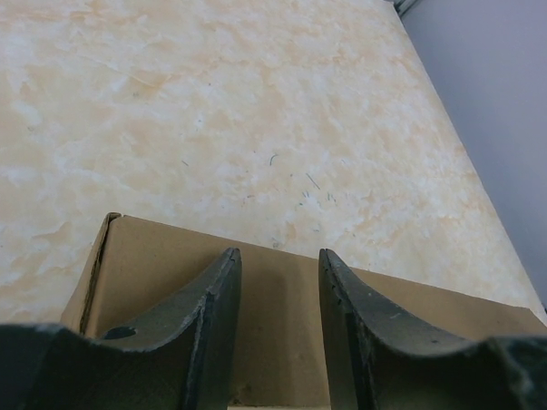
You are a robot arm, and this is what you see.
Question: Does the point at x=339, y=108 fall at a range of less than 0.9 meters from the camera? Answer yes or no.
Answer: yes

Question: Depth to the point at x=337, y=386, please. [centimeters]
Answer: 9.5

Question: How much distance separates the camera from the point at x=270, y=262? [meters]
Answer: 0.163

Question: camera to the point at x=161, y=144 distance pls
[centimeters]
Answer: 37.2

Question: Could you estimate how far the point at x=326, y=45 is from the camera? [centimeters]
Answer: 58.4

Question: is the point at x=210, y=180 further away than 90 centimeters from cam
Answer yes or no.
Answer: no

